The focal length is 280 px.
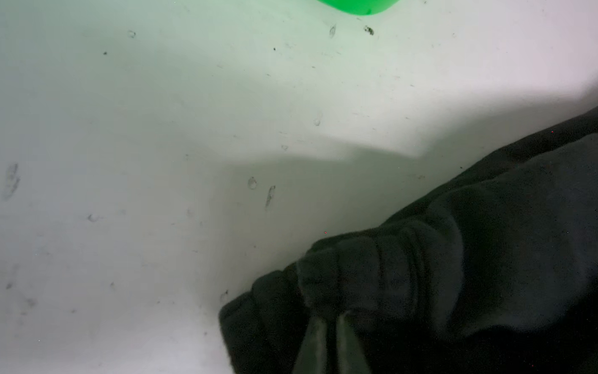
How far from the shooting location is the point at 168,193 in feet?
0.435

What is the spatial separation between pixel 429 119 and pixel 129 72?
15.8 cm

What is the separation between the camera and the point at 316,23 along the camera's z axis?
0.154 metres

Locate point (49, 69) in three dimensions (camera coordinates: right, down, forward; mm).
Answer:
(-103, -46, 127)

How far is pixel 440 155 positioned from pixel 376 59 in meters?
0.066

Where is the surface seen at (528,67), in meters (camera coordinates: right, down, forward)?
(0.170, -0.082, 0.188)

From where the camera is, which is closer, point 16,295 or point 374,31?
point 16,295

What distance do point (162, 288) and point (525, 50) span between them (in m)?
0.267

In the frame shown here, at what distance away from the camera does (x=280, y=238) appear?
0.141 metres

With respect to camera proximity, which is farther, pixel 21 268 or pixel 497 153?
pixel 497 153

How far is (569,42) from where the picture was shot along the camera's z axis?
0.661 feet

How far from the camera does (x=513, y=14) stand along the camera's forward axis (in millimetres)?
189

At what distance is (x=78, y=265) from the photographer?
4.90 inches

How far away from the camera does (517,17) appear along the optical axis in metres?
0.190

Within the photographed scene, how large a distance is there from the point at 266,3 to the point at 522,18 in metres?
0.193

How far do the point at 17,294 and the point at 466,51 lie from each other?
0.835 feet

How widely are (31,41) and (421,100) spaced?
189 millimetres

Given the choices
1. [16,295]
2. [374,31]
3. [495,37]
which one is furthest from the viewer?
[495,37]

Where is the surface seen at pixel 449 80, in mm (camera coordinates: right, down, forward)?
(97, -64, 171)

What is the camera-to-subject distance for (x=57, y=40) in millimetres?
128

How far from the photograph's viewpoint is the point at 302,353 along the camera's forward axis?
7.8 cm

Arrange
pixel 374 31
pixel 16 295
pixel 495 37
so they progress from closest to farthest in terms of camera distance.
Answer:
1. pixel 16 295
2. pixel 374 31
3. pixel 495 37
